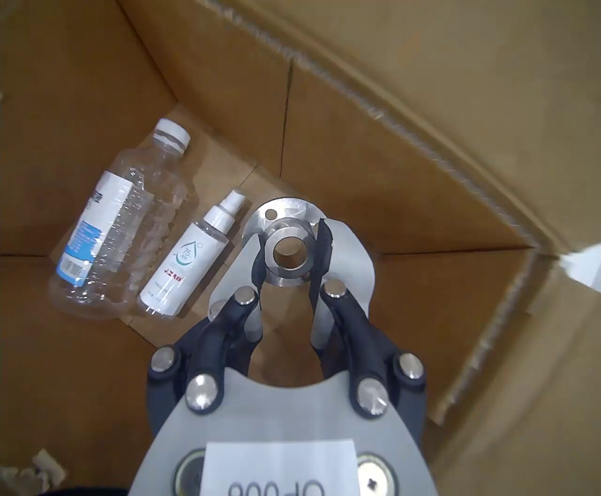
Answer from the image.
Tell me the distance from the camera to the round metal flange located at x=296, y=211.
1. 38cm 2. 8cm 3. 13cm 4. 22cm
3
I'm checking: the small white spray bottle located at x=187, y=257 further than 9.2cm from the camera?
1. No 2. Yes
2
Using depth, how far is the small white spray bottle located at x=187, y=257 from the round metal flange located at x=296, y=211?
1. 24cm 2. 47cm 3. 12cm
3
